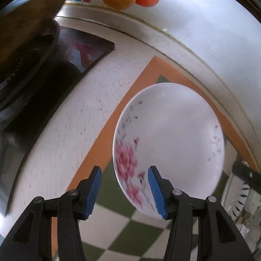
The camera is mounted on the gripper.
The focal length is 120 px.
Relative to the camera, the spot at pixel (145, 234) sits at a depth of 187 millimetres.
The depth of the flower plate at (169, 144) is 226 millimetres.
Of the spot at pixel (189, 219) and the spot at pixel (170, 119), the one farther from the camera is the spot at pixel (170, 119).
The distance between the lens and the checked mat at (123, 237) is 176 millimetres.
